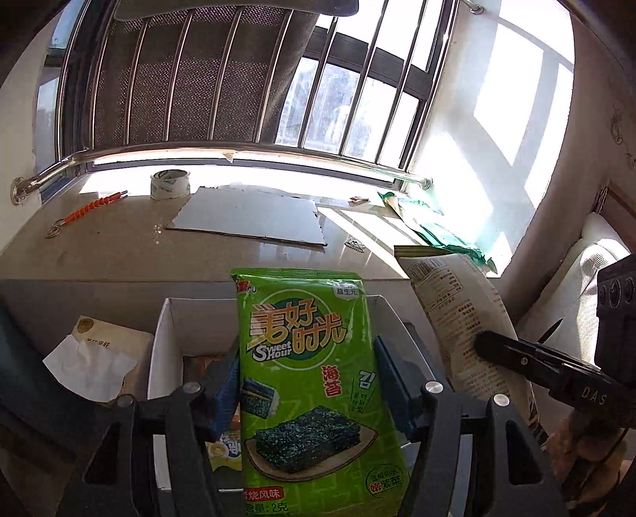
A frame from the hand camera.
What's the depth to pixel [516, 223]?
A) 8.1cm
B) 47.8cm
C) 14.6cm
D) 26.4cm

B

Measure the straight-line distance from pixel [459, 157] to pixel [255, 123].
A) 42.9cm
B) 64.5cm

B

What's the distance from my viewpoint to pixel [255, 123]?
A) 18.0cm
B) 55.2cm
C) 31.5cm
D) 96.7cm

B

From where this photo was taken, how far away is pixel [367, 71]?
A) 34.7cm
B) 49.4cm

B

